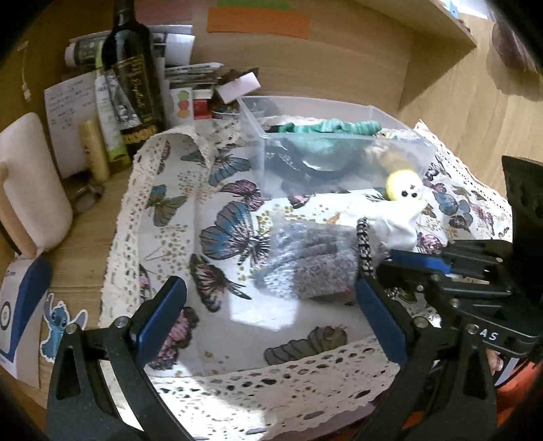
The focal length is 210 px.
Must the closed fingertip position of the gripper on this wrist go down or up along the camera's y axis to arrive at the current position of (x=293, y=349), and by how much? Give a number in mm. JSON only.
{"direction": "down", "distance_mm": 42}

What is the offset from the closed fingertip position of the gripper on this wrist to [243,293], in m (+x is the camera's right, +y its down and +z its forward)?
(-0.018, 0.015, 0.001)

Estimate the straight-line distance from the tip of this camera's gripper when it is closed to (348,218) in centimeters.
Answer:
7.6

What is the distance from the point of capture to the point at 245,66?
1.116 feet

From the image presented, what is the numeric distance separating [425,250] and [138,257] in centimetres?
27.1

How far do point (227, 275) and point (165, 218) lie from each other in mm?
84

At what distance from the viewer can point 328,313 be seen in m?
0.124

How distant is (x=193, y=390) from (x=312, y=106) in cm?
37.3

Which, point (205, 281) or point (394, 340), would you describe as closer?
point (394, 340)

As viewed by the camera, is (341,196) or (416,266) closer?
(416,266)

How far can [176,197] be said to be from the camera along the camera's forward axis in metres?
0.199

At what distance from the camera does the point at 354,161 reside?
204 millimetres

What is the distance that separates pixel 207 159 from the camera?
239mm

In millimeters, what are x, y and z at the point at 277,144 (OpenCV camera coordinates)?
(5, -63, 167)

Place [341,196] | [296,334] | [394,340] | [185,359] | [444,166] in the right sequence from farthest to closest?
[444,166], [341,196], [296,334], [185,359], [394,340]

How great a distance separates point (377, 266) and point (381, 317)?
65 mm

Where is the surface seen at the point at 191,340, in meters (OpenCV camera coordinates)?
(-0.047, 0.071, 0.101)

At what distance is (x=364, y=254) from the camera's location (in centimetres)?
11.2

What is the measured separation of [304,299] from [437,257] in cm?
11.0

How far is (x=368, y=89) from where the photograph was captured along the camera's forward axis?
0.424 metres

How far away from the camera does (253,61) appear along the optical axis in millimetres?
335

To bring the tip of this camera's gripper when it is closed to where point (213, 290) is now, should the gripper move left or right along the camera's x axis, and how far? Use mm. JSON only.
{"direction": "left", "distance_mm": 38}

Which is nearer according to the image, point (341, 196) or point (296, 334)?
point (296, 334)

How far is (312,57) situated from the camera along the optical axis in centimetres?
35.0

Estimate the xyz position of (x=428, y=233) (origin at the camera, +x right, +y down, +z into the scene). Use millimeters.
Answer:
(184, 17, 194)

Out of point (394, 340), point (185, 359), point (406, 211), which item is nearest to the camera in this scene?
point (394, 340)

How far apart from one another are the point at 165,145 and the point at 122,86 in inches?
4.03
